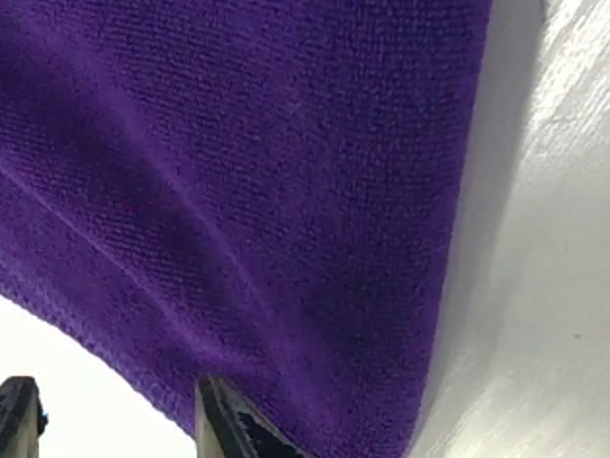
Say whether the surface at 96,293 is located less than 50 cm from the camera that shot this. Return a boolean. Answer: True
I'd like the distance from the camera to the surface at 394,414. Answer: 16.7 cm.
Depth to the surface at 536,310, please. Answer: 15.0 cm.
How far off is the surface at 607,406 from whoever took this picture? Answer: 14.8 cm.
